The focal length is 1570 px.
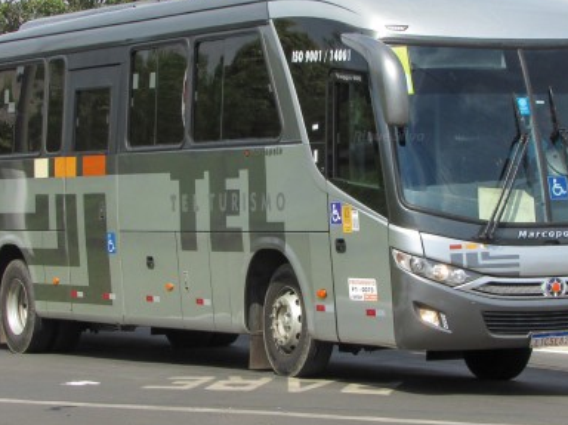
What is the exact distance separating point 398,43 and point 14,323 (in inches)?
313

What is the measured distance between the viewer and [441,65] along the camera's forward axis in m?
13.2

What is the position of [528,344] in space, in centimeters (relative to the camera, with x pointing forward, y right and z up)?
(1299, 202, -109)

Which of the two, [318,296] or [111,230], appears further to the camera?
[111,230]

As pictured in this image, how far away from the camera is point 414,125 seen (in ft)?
42.5

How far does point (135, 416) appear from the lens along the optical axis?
12.1 m

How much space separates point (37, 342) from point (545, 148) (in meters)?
8.07

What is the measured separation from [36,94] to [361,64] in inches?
254

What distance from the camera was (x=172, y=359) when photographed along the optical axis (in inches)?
708

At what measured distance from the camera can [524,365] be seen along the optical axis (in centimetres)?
1489

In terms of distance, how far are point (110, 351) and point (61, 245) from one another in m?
1.84

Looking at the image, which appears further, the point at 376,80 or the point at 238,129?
the point at 238,129

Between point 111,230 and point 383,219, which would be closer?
point 383,219

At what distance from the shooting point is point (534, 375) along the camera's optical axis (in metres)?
15.7

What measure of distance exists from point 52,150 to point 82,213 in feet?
3.42

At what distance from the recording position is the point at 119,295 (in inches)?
676

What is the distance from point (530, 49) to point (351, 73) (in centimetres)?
156

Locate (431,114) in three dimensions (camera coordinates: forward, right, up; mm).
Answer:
(13009, 1219, 809)

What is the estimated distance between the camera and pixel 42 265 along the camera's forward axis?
1854 cm

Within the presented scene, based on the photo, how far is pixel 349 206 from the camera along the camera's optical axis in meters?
13.5

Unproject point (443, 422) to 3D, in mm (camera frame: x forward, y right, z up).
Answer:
(11493, 1161, -1534)
